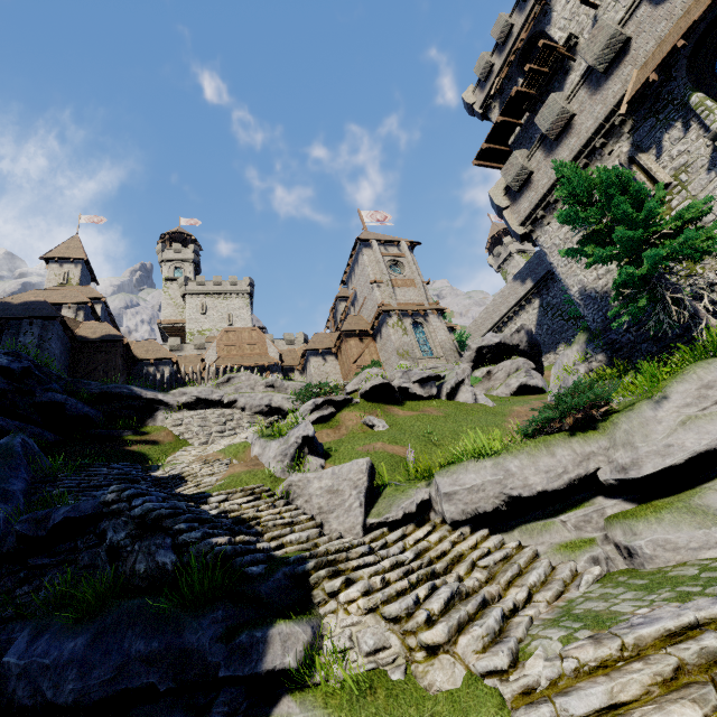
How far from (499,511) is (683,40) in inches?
702

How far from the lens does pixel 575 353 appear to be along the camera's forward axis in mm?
18844

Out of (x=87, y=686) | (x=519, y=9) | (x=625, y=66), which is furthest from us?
(x=519, y=9)

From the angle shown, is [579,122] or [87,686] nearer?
[87,686]

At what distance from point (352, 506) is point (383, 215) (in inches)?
1651

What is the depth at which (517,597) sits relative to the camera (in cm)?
563

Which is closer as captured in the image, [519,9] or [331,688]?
[331,688]

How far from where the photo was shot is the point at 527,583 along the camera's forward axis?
598 centimetres

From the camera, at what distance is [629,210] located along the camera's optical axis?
1138cm

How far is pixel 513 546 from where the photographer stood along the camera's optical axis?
712cm

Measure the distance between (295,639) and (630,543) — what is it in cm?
580

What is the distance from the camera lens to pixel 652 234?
492 inches

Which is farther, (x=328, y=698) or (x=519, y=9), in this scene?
(x=519, y=9)

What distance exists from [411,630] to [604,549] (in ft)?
14.7

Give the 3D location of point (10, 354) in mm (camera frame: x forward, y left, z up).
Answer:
(15461, 15002, 169)

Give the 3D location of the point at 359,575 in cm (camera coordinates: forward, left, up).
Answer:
(579, -1, -350)

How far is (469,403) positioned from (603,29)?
17.7 meters

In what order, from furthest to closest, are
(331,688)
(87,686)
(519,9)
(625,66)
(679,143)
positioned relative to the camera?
(519,9) > (625,66) > (679,143) > (87,686) > (331,688)

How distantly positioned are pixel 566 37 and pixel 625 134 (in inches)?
520

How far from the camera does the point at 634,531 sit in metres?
6.39

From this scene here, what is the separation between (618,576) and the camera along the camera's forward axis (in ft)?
19.7

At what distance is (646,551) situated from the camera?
602 cm

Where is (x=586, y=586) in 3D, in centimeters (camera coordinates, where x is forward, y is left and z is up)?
(583, -371, -371)
